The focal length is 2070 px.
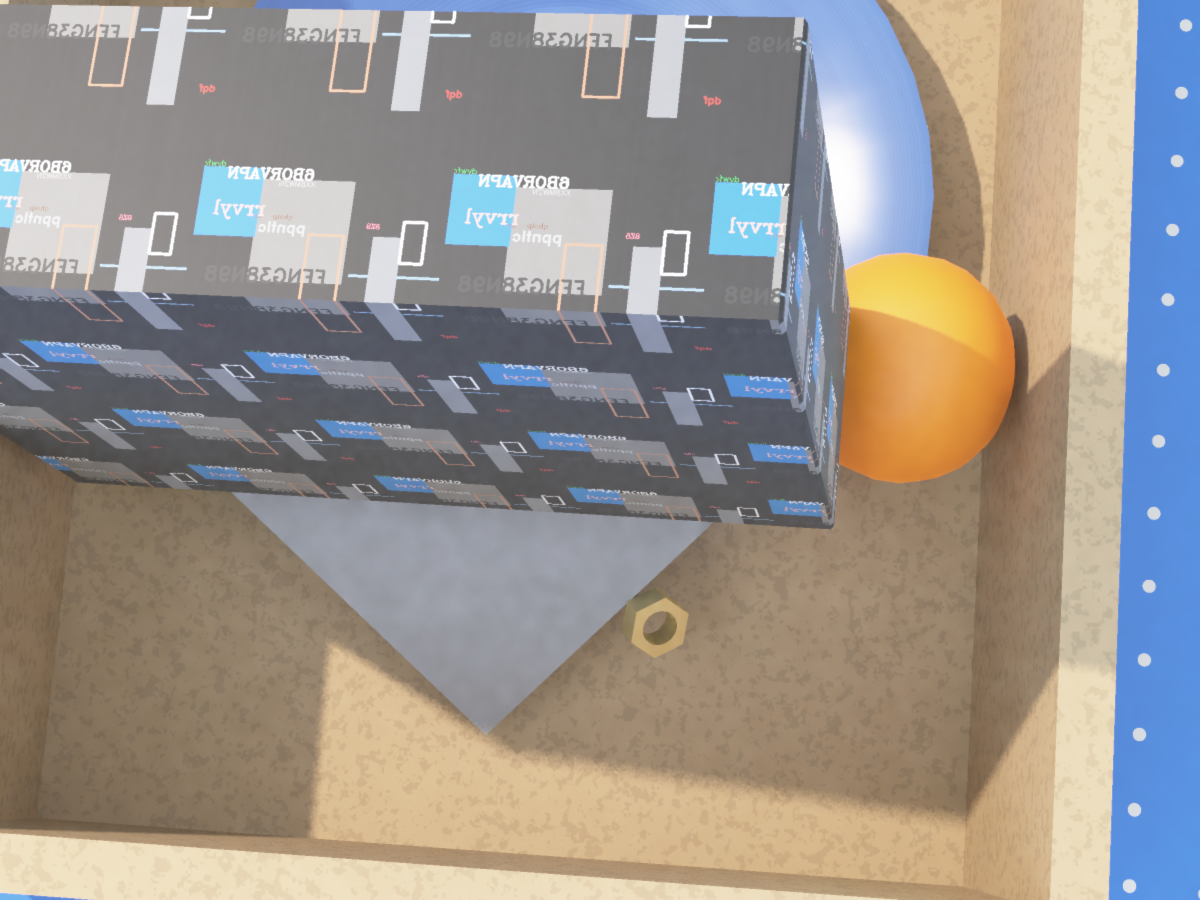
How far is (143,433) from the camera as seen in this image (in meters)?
0.514

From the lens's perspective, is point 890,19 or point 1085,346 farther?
point 890,19

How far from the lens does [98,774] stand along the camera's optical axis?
61.0cm

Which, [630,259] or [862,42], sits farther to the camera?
[862,42]

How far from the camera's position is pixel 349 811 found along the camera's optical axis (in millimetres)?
608

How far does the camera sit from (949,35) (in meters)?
0.647

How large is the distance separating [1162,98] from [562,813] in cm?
28.9

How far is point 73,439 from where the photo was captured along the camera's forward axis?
0.528 metres

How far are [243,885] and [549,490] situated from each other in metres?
0.123

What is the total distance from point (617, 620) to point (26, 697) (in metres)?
0.172

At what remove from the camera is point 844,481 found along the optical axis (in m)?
0.624

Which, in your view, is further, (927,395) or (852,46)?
(852,46)

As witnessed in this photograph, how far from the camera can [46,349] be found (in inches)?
17.72

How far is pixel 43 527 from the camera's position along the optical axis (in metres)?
0.592

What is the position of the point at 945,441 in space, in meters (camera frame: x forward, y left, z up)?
(0.551, -0.092, 0.002)

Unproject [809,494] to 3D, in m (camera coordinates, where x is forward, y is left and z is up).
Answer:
(0.505, -0.051, -0.011)

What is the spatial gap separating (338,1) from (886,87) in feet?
0.553
